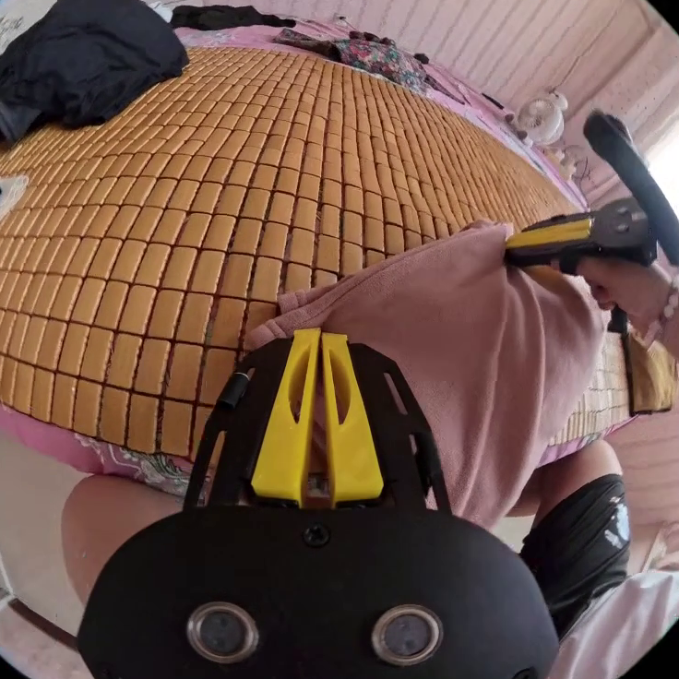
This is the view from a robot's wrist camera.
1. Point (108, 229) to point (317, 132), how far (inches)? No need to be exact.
Roughly 12 inches
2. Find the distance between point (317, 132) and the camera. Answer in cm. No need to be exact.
Roughly 31 centimetres
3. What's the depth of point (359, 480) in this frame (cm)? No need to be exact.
Roughly 6 centimetres
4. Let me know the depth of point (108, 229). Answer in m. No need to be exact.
Roughly 0.18 metres
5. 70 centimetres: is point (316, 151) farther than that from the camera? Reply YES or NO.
NO
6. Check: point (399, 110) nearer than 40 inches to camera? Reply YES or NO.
YES
